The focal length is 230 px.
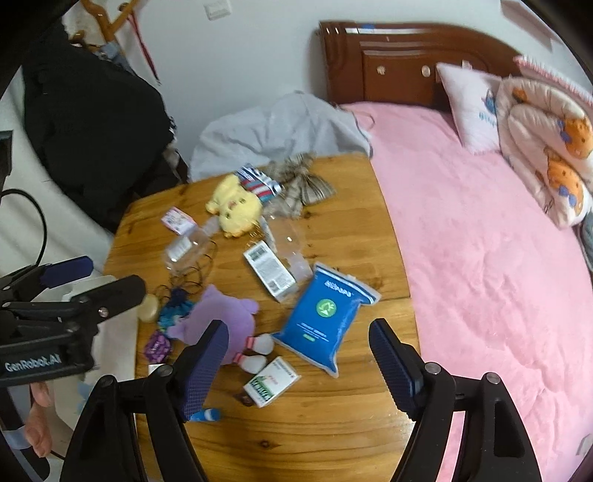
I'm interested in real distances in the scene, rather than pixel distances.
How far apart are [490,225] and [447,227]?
0.142 m

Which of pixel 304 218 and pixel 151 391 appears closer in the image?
pixel 151 391

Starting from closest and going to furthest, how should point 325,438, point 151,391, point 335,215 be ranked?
point 151,391 < point 325,438 < point 335,215

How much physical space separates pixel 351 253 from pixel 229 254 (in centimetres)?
19.5

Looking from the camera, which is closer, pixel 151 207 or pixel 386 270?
pixel 386 270

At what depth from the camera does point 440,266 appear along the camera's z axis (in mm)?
425

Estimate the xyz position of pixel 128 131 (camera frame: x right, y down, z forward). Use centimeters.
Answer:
(-40.6, -30.8, 36.7)

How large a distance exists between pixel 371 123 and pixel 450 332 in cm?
67.4

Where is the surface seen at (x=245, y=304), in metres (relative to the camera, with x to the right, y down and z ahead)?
(-0.066, 0.055, 0.277)

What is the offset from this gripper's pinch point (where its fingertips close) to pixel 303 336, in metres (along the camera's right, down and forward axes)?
(0.003, 0.049, 0.122)

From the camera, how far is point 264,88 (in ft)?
2.348

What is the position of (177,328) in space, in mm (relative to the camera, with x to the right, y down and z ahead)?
(-161, 89, 264)

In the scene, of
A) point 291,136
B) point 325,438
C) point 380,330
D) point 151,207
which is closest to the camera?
point 380,330

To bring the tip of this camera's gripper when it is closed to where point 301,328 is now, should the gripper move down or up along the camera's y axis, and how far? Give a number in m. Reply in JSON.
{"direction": "down", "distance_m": 0.041}

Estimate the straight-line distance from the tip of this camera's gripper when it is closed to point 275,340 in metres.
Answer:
0.158

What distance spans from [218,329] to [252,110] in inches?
30.27

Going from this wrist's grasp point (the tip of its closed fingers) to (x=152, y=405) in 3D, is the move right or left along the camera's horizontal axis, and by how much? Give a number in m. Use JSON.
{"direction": "left", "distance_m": 0.047}

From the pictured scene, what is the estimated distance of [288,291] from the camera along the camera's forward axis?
0.299m

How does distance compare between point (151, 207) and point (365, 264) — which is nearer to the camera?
point (365, 264)

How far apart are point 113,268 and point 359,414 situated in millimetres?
544

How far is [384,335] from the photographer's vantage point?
0.094 metres

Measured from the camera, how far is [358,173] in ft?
1.365

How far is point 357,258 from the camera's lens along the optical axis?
0.332 metres

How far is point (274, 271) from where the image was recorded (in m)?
0.302

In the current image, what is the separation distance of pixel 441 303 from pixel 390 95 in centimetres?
77.2

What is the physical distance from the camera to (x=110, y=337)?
9.93 inches

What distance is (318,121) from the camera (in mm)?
555
